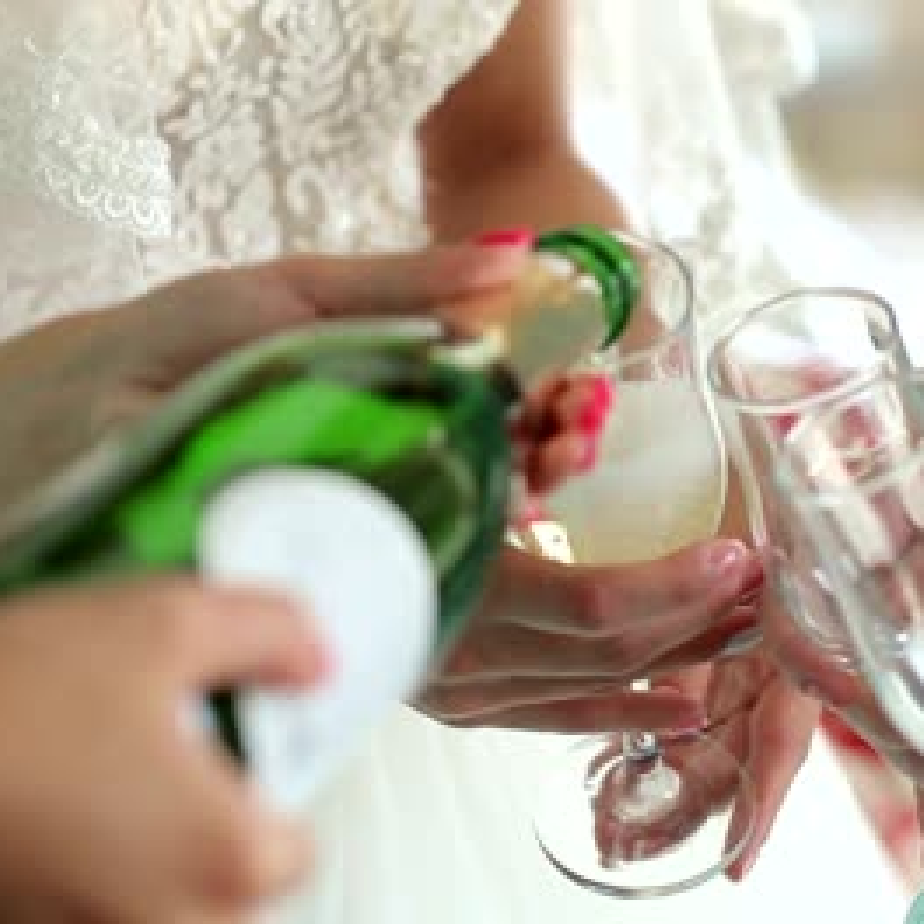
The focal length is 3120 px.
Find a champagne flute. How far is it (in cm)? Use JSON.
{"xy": [631, 523], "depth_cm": 99.9}
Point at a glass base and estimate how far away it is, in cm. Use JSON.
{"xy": [645, 817], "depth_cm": 111.1}
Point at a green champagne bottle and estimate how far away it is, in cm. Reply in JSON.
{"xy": [320, 495], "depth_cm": 74.8}
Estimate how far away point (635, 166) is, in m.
1.41
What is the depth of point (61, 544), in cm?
74.0
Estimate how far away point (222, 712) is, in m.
0.72
